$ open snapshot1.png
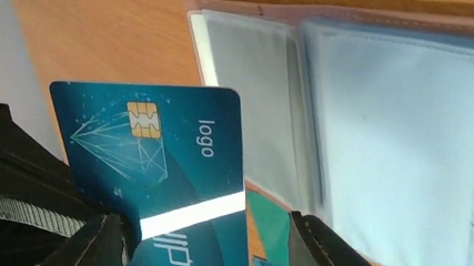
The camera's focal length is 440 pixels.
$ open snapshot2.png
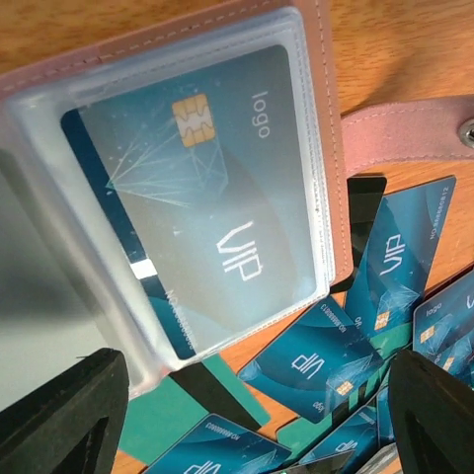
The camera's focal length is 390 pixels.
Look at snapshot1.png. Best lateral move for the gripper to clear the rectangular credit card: right.
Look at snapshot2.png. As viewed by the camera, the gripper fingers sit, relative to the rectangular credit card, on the left.
